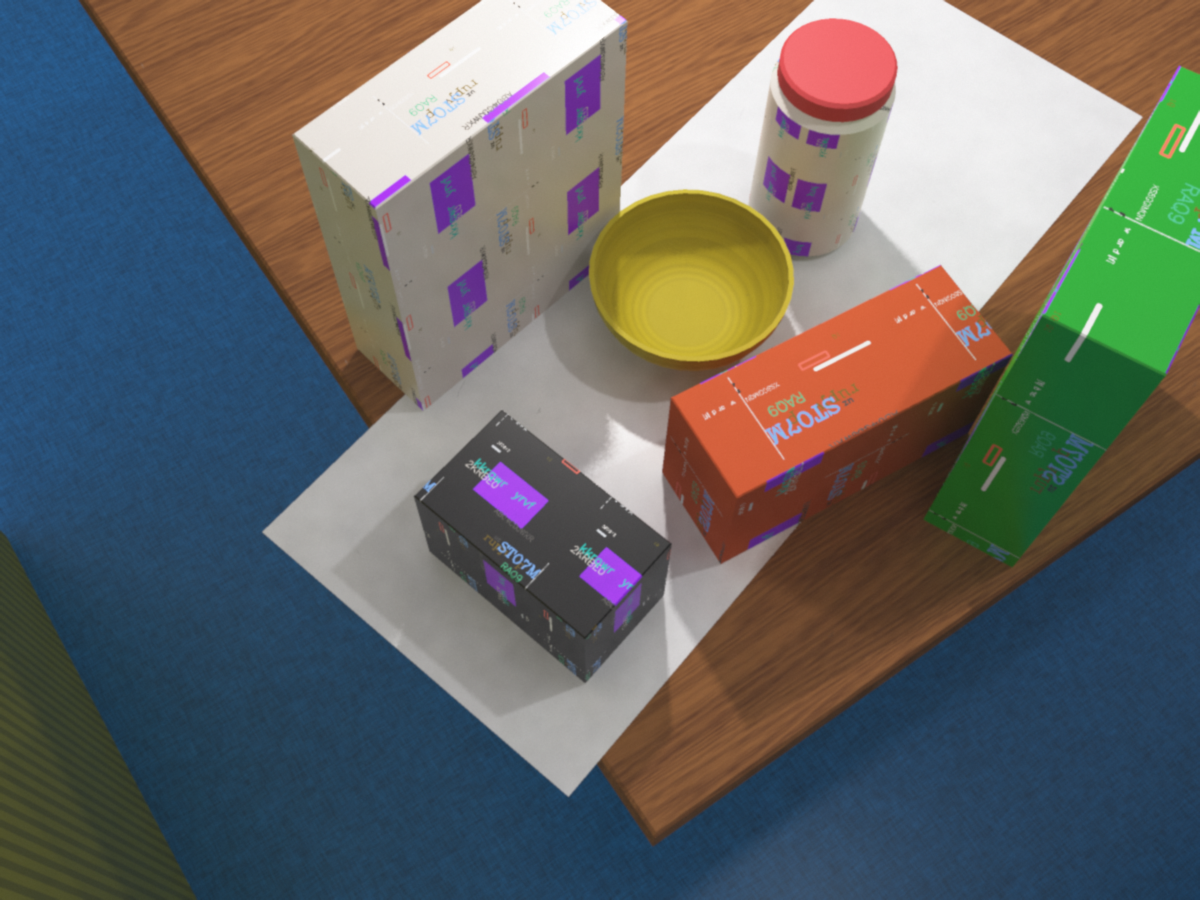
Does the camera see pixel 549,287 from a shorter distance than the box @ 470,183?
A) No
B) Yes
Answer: A
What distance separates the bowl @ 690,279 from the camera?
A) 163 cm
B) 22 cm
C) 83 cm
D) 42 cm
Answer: C
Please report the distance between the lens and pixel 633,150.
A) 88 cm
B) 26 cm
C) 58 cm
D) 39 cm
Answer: A
